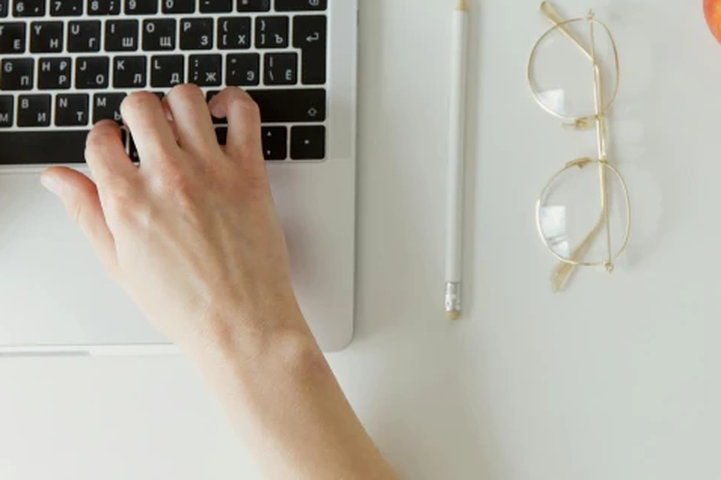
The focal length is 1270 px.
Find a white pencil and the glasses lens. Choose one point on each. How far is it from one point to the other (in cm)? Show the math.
White pencil: at (457, 157), depth ≈ 66.7 cm
Glasses lens: at (586, 215), depth ≈ 66.5 cm
Offset in the image plane ≈ 7.3 cm
Depth offset = 66.7 - 66.5 = 0.2 cm
Distance = √(offset in the image plane² + depth offset²) = √(7.3² + 0.2²) = 7.3 cm
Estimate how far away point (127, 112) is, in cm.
64.3
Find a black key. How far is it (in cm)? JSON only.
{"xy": [290, 104], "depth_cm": 66.5}
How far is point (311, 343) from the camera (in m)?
0.635
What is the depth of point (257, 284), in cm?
63.5
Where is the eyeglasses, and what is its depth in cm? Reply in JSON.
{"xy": [587, 180], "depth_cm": 67.0}
